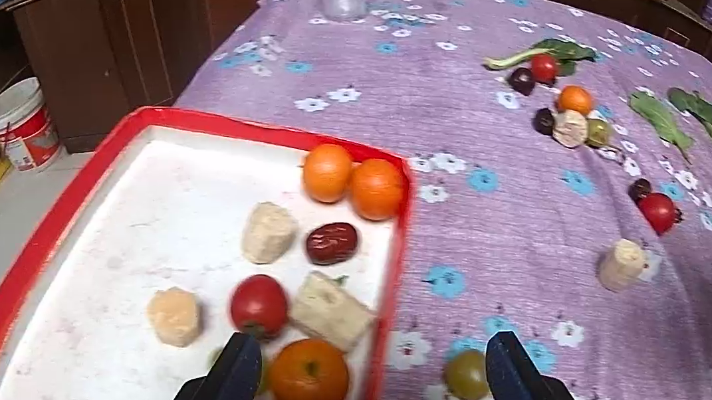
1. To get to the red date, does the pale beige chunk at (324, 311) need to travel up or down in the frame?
up
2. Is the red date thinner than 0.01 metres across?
no
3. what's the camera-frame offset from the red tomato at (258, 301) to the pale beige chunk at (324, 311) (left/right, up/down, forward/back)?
right 0.030 metres, down 0.004 metres and forward 0.002 metres
